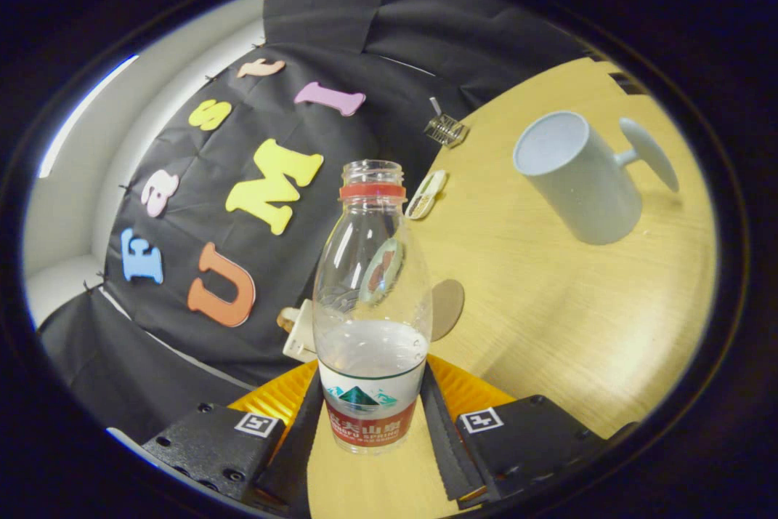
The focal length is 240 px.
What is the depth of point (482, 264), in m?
0.284
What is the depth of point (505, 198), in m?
0.292
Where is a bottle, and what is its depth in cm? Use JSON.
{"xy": [373, 292], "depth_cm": 9.3}
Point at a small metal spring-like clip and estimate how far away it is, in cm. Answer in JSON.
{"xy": [447, 131], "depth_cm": 55.0}
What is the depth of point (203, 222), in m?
0.749
